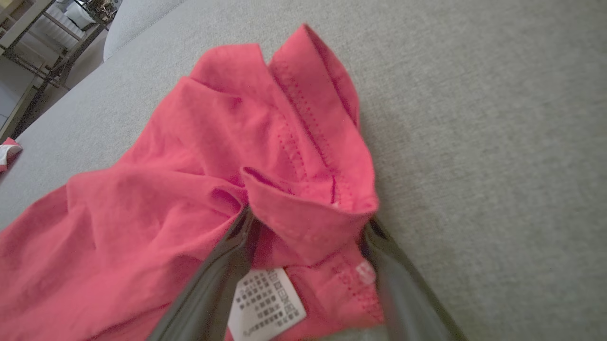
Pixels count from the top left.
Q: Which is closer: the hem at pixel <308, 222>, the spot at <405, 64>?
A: The nearer one is the hem at pixel <308, 222>.
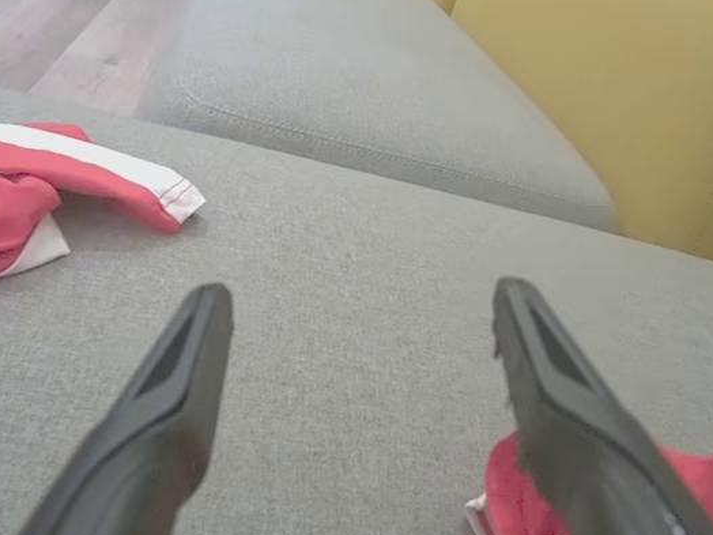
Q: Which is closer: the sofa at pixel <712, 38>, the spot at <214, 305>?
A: The nearer one is the spot at <214, 305>.
